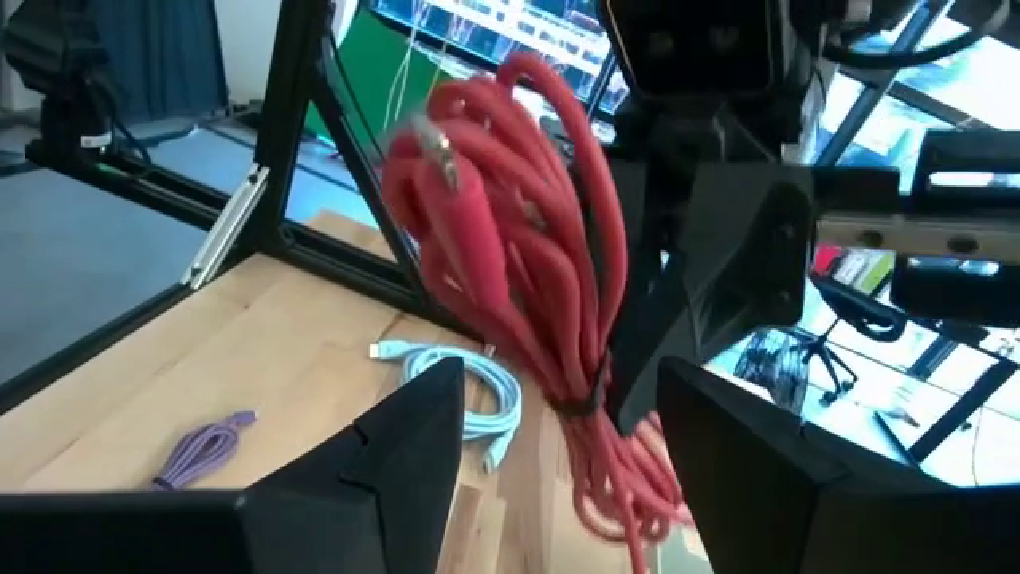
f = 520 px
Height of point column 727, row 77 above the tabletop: 0.364 m
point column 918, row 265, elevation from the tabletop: 0.340 m
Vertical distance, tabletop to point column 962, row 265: 0.345 m
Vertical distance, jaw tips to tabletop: 0.298 m
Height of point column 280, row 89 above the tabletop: 0.192 m
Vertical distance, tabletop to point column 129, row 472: 0.000 m
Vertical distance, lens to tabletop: 0.359 m
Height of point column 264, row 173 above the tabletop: 0.097 m
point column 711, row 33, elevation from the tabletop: 0.372 m
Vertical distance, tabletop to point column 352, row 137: 0.173 m
